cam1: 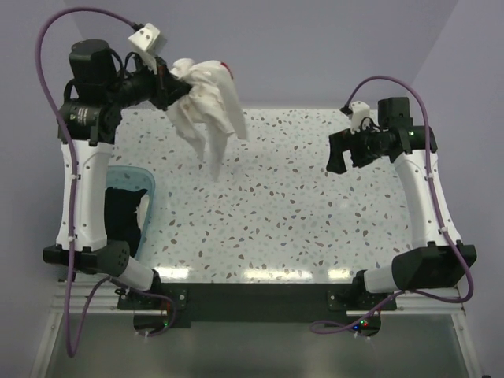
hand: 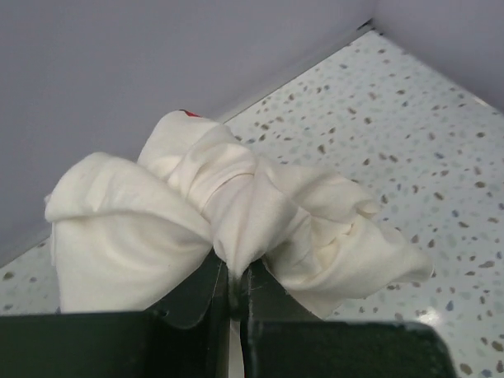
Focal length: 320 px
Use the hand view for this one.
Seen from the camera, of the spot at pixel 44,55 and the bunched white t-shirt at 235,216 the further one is the spot at pixel 44,55.
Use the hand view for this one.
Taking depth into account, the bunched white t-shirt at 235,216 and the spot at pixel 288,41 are 720 mm apart.
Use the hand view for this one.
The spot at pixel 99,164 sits 157 mm from the camera.
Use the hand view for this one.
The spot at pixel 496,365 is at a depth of 508 mm.
